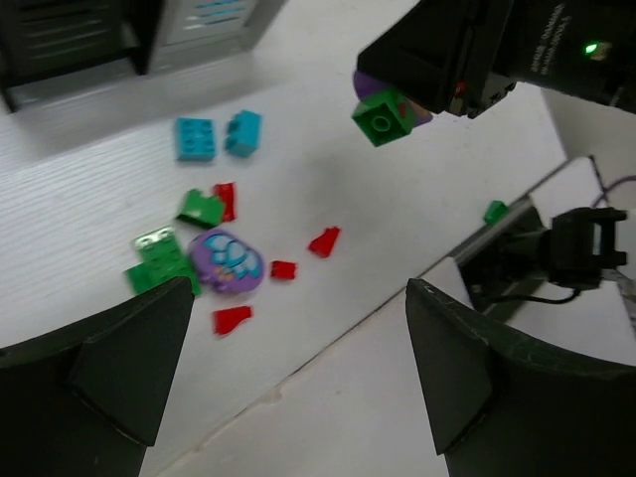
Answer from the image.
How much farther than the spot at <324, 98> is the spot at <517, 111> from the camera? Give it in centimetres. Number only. 17.2
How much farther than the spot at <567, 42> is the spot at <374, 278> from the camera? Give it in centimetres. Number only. 25.4
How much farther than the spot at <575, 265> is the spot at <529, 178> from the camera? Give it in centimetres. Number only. 18.0
